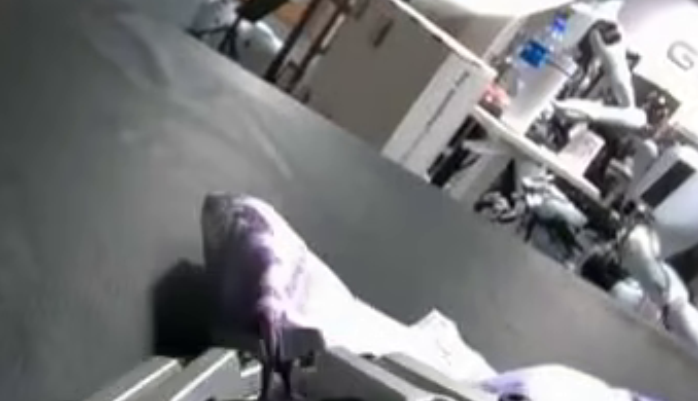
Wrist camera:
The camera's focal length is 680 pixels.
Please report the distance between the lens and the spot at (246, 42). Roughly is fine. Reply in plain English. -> The range from the camera to the spot at (246, 42) is 3.61 metres.
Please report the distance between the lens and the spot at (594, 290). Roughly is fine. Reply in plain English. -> The range from the camera to the spot at (594, 290) is 0.72 metres.
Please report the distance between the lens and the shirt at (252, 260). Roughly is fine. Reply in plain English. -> The range from the camera to the shirt at (252, 260) is 0.26 metres.
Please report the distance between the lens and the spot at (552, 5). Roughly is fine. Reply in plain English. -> The range from the camera to the spot at (552, 5) is 2.43 metres.
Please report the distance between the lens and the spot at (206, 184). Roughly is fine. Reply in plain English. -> The range from the camera to the spot at (206, 184) is 0.35 metres.
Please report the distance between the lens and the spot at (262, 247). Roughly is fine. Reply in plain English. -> The range from the camera to the spot at (262, 247) is 0.26 metres.
